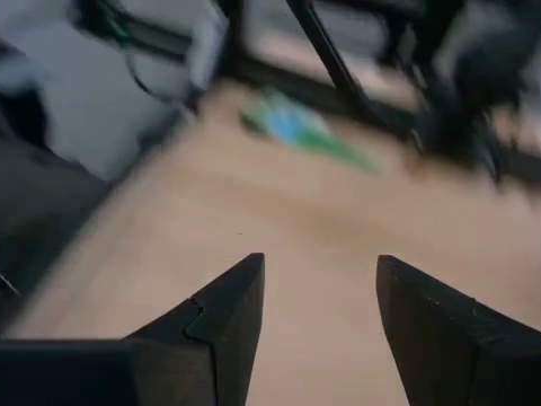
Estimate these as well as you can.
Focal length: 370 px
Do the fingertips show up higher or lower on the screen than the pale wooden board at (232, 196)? Lower
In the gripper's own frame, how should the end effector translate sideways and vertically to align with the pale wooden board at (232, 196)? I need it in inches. Left by 2.0 in, then down by 1.0 in
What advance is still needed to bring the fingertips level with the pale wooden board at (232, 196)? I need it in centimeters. 13.9 cm
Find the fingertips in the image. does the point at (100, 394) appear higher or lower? Lower
